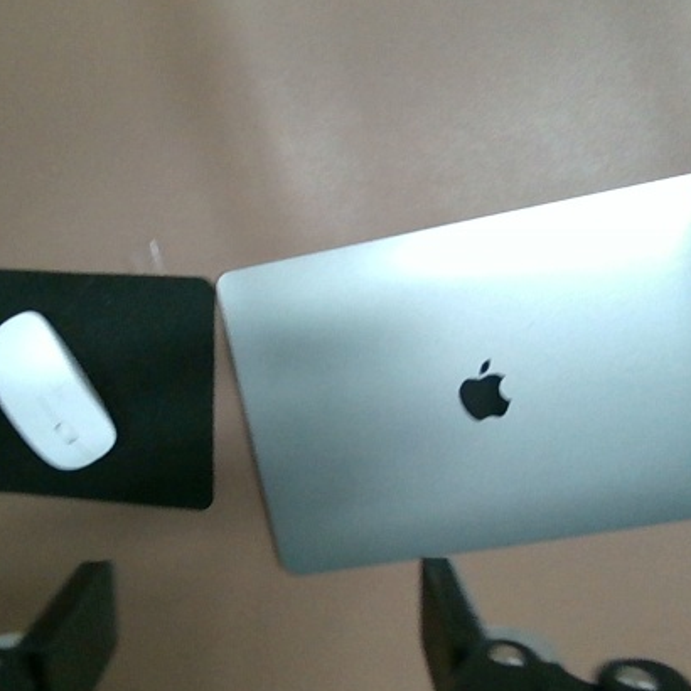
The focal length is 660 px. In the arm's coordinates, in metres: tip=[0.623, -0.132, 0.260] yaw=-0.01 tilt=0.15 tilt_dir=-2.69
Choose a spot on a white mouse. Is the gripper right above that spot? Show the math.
White mouse: at (46, 415)
Spot straight below the gripper: (347, 371)
Offset right in the image ≈ -0.200 m
Offset up in the image ≈ -0.027 m
Image right, in the arm's axes = (cos(yaw), sin(yaw)) = (cos(-0.01), sin(-0.01)) = (1.000, -0.010)
Image up, in the arm's axes = (-sin(yaw), cos(yaw)) = (0.010, 1.000)
Move = offset right × image right + offset up × image up = -0.200 × (1.000, -0.010) + (-0.027) × (0.010, 1.000) = (-0.200, -0.025) m
New position = tip + move = (0.623, -0.132) + (-0.200, -0.025) = (0.423, -0.157) m
Distance to move = √((-0.200)² + (-0.025)²) = 0.202 m
Lined up (within 0.02 m)? 0.202 ≥ 0.02, so no
